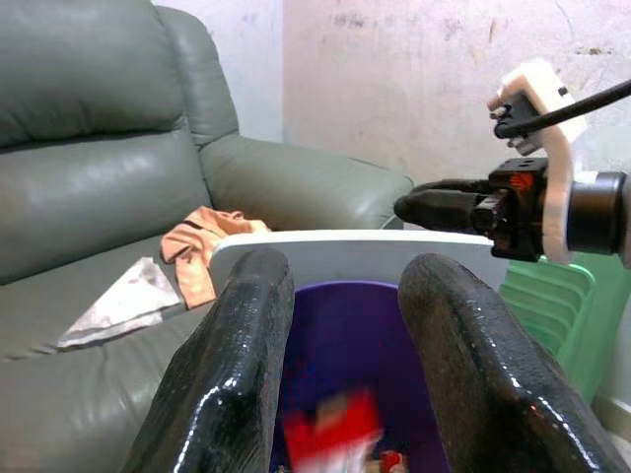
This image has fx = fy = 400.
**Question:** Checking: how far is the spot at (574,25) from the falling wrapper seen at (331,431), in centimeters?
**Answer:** 91.0

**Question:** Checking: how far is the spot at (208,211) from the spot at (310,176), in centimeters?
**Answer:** 25.8

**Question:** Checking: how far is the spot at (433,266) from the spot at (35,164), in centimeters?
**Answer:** 100.7

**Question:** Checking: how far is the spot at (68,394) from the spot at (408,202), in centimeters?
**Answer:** 52.5

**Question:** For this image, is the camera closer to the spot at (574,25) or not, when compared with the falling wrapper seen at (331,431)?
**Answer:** No.

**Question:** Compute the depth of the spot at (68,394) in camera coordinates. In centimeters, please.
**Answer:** 53.3

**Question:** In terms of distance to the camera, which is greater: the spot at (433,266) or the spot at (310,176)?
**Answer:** spot at (310,176)

